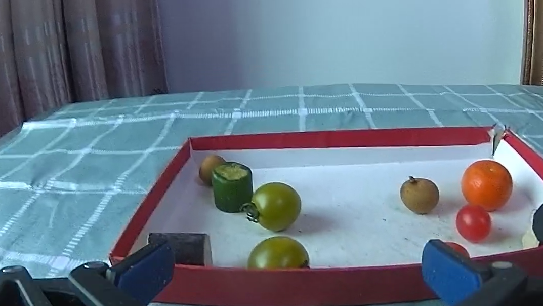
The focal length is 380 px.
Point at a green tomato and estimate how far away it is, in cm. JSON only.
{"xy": [277, 251], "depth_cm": 19.9}
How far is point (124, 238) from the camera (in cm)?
20.8
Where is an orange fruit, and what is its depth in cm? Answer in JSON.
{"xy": [485, 180], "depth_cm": 26.8}
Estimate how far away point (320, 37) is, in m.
1.15
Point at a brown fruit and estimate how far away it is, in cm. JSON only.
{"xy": [417, 192], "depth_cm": 27.1}
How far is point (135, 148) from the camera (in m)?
0.42
